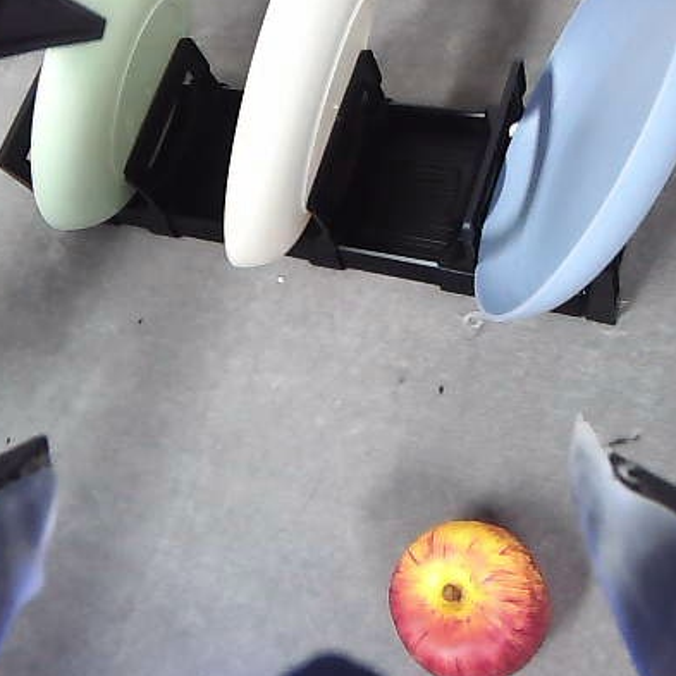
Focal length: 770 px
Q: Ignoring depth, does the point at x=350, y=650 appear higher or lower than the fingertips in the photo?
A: lower
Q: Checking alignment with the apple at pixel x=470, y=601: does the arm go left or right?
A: right
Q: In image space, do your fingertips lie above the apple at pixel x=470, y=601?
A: yes
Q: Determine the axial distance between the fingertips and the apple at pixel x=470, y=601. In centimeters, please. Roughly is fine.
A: 16
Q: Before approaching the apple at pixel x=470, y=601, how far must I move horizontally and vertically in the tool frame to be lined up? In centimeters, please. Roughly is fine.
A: right: 7, down: 17
